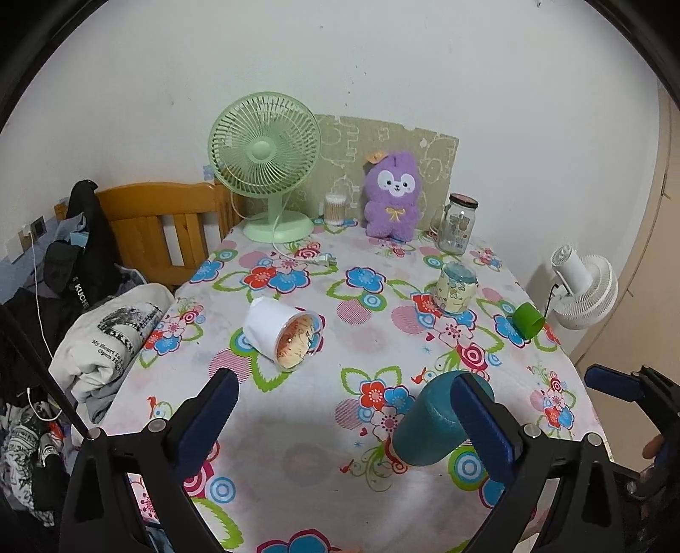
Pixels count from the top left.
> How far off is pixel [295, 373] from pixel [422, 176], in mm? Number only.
594
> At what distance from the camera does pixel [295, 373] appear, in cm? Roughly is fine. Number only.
31
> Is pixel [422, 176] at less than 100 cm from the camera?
yes
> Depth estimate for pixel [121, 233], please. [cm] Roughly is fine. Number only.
66
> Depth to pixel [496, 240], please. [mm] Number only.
725
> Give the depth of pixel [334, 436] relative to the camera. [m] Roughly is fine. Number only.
0.25
